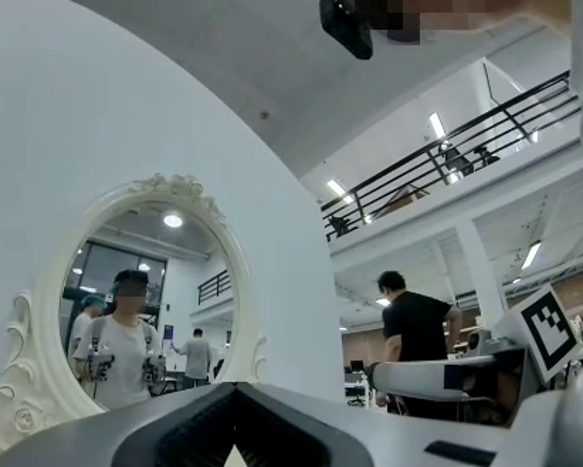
Q1. Compared with the surface at 60,375, is the surface at 372,348 farther from the camera?
A1. yes

Q2. Compared with the surface at 119,128, is the surface at 70,374 farther from the camera?
A2. no

Q3. Compared with the surface at 112,405, is the surface at 206,176 farther from the camera?
A3. yes

Q4. Tell me the distance between the surface at 112,405 and the surface at 206,176. Use a full sentence.
A4. In the real scene, the surface at 112,405 and the surface at 206,176 are separated by 70.8 cm, point to point.

Q5. Give me the depth of the surface at 378,224. Use a full sentence.
A5. The surface at 378,224 has a depth from the camera of 368.3 cm.

